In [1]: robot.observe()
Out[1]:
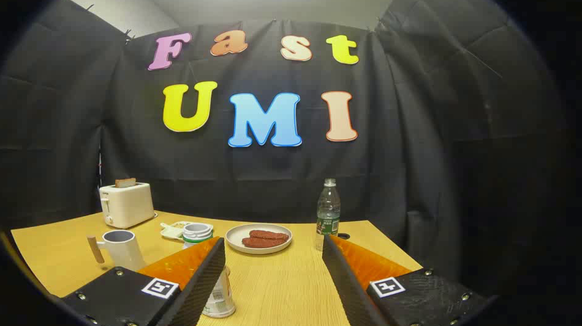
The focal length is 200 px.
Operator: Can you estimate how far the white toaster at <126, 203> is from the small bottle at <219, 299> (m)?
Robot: 0.580
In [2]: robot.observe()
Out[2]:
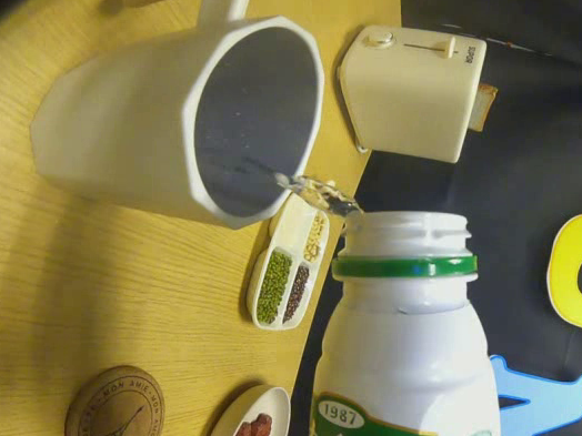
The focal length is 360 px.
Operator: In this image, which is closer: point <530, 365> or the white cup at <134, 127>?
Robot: white cup at <134, 127>
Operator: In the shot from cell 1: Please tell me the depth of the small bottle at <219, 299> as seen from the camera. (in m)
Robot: 0.203
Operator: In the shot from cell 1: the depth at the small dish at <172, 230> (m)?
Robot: 0.550
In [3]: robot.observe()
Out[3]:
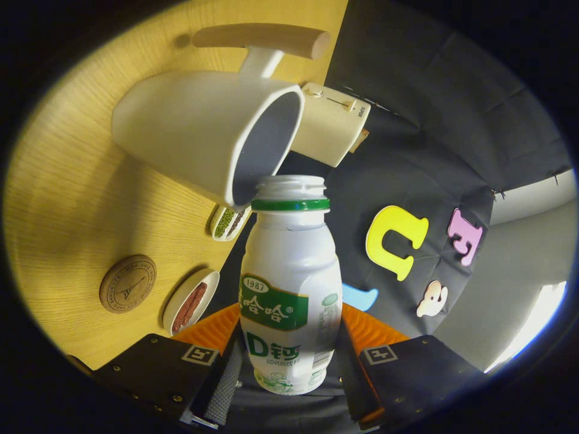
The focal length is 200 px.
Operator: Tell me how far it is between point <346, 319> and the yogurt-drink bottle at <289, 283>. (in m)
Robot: 0.058
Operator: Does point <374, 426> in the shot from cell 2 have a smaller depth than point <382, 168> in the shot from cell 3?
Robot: Yes
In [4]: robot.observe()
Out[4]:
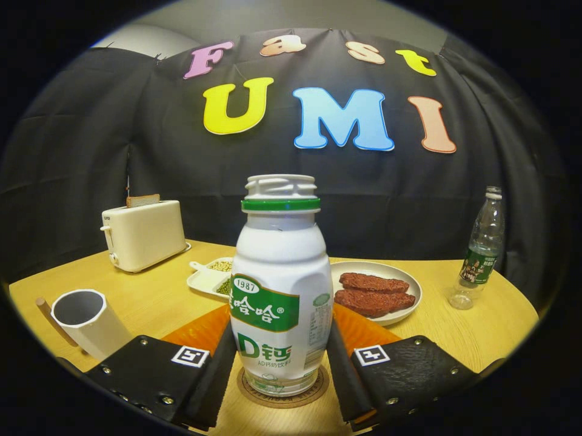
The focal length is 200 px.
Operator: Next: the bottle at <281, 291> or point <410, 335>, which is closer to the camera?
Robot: bottle at <281, 291>
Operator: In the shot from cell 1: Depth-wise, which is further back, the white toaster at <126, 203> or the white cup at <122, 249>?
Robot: white toaster
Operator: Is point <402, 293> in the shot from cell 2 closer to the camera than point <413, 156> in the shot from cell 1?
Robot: Yes
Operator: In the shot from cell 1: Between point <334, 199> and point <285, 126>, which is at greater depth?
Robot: point <285, 126>
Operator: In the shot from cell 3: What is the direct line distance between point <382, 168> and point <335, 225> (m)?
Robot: 0.391
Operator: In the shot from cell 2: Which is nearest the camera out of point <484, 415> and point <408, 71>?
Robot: point <484, 415>
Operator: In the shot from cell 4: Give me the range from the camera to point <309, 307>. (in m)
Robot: 0.082
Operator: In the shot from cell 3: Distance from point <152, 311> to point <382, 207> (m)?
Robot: 0.880
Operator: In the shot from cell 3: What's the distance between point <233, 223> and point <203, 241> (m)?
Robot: 0.090
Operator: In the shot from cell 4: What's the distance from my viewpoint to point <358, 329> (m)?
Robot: 0.092
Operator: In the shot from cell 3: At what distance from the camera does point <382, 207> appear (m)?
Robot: 0.799
